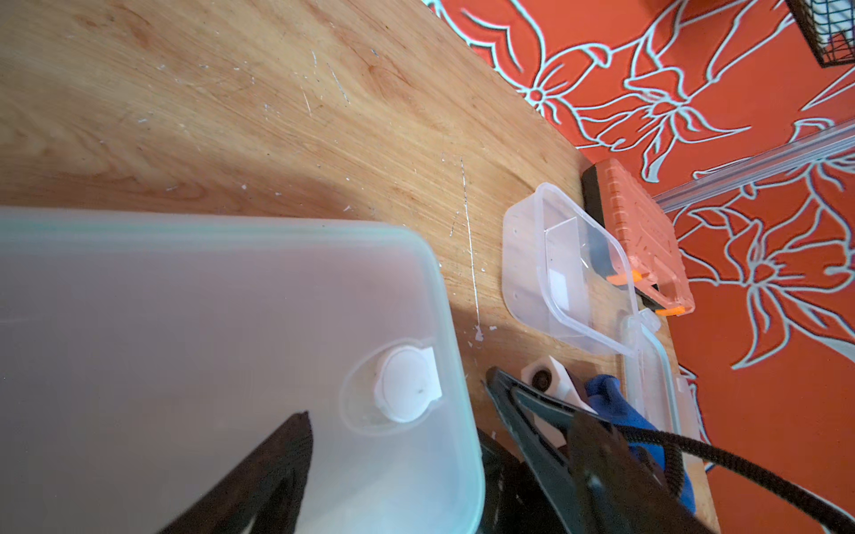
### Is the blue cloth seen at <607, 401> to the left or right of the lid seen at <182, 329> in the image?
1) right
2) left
1

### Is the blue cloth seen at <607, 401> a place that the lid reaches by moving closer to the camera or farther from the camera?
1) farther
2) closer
1

